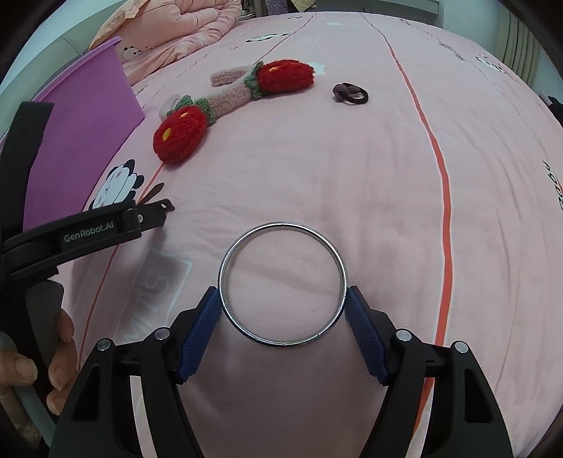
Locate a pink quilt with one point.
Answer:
(183, 31)

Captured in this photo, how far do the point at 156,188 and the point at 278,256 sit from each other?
0.139 meters

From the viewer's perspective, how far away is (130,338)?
0.380 ft

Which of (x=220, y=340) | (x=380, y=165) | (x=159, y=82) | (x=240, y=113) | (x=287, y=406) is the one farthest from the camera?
(x=159, y=82)

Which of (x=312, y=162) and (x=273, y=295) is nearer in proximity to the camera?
(x=273, y=295)

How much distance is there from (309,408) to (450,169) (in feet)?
0.622

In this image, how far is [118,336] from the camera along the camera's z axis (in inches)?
4.62

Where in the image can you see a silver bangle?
(283, 282)

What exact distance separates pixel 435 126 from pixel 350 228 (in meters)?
0.154

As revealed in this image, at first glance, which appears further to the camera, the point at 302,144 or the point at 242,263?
the point at 302,144

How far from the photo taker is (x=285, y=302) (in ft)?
0.370

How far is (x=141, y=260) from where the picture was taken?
143mm

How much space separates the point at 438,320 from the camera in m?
0.089

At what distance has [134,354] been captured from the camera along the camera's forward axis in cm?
6.3

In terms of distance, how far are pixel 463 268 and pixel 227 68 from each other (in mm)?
470

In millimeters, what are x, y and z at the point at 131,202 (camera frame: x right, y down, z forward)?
(-78, -19, 90)

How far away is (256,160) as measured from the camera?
0.163 meters

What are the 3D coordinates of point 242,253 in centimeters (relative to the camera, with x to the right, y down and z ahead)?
(-2.5, 0.8, 13.0)

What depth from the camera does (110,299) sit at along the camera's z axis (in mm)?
133
